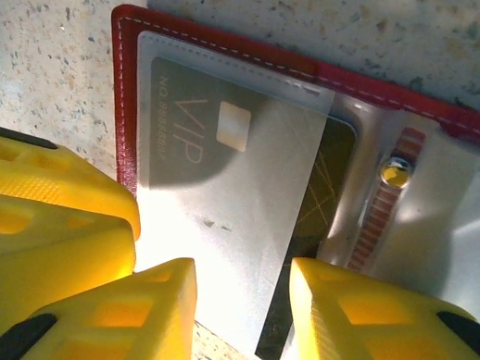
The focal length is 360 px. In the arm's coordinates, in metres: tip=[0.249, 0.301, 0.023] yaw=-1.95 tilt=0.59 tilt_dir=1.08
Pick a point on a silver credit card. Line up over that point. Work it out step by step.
Silver credit card: pixel (237, 194)
Going straight down, the gripper lands at: (260, 257)
Error right in the picture ~ -0.006 m
Error up in the picture ~ 0.019 m
Picture right, in the arm's axes = (cos(yaw), sin(yaw)) = (cos(-1.95), sin(-1.95)) = (-0.370, -0.929)
Picture up, in the arm's axes = (-sin(yaw), cos(yaw)) = (0.929, -0.370)
Move = error right * picture right + error up * picture up = -0.006 * (-0.370, -0.929) + 0.019 * (0.929, -0.370) = (0.020, -0.001) m
Target = tip + move = (0.249, 0.301) + (0.020, -0.001) = (0.269, 0.300) m
Distance to move = sqrt(0.020**2 + (-0.001)**2) = 0.02002 m
Already lined up (within 0.02 m)? 0.02002 >= 0.02, so no
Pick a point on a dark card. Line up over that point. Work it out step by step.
Dark card: pixel (330, 167)
Going straight down, the gripper lands at: (260, 257)
Error right in the picture ~ 0.017 m
Error up in the picture ~ 0.033 m
Picture right, in the arm's axes = (cos(yaw), sin(yaw)) = (cos(-1.95), sin(-1.95)) = (-0.370, -0.929)
Picture up, in the arm's axes = (-sin(yaw), cos(yaw)) = (0.929, -0.370)
Move = error right * picture right + error up * picture up = 0.017 * (-0.370, -0.929) + 0.033 * (0.929, -0.370) = (0.024, -0.028) m
Target = tip + move = (0.249, 0.301) + (0.024, -0.028) = (0.273, 0.273) m
Distance to move = sqrt(0.024**2 + (-0.028)**2) = 0.037 m
Already lined up (within 0.02 m)? 0.037 >= 0.02, so no
